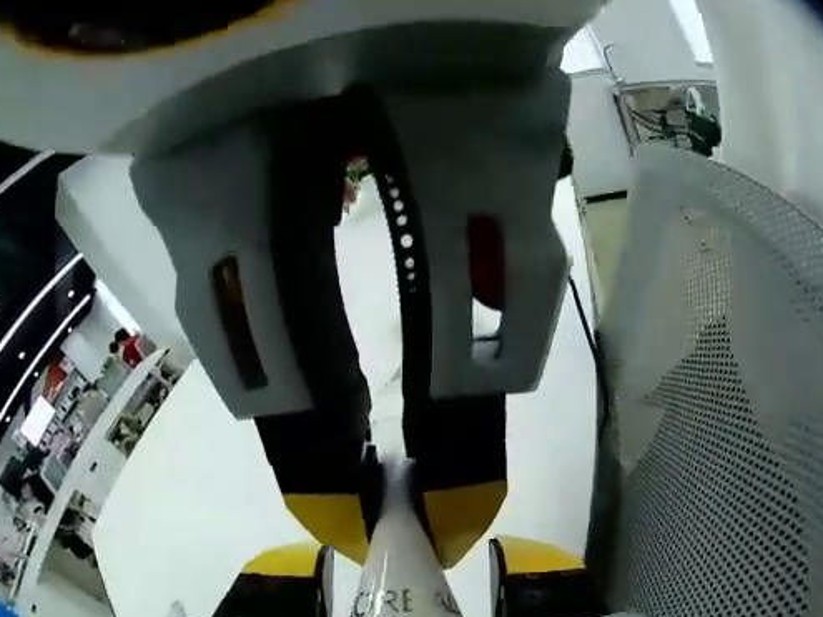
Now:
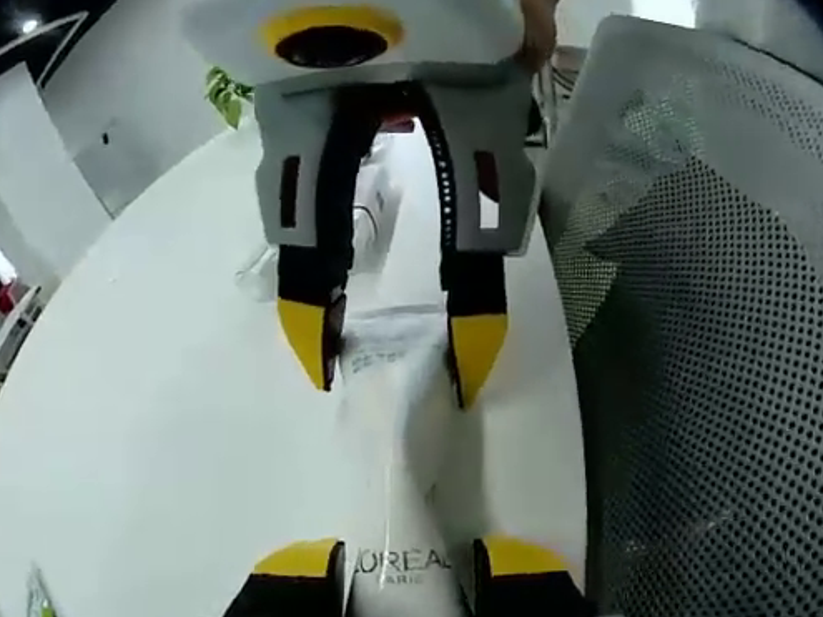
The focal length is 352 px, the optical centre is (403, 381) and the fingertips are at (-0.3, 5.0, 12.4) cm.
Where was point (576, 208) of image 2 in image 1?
[626, 347]
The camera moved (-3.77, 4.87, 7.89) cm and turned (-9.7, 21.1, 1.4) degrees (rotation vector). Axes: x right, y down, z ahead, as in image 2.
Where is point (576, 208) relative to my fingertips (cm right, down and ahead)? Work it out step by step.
Same point in image 1: (626, 347)
Lens distortion: significant, but it mostly cancels in the depth
Without the rotation = (626, 347) rotated by (9.7, -21.1, -1.4) degrees = (475, 291)
Disparity in x = 475 − 576 = -101 px
Pixels from centre = 475 − 403 = 72 px
Depth = (focal length × move right − pixels from centre × move ahead) / disparity = (352 × (-3.77) − 72 × 7.89) / (-101) = (-1327.04 − 568.08) / (-101) = -1895.12 / (-101) = 18.8 cm
Right of the camera ≈ 11.1 cm
Down from the camera ≈ -11.2 cm
Offset = (right, down, depth) − fingertips = (11.1, -11.2, 18.8) − (-0.3, 5.0, 12.4) = (11.4, -16.2, 6.4) cm
Would closing now pinch that exact spot? no
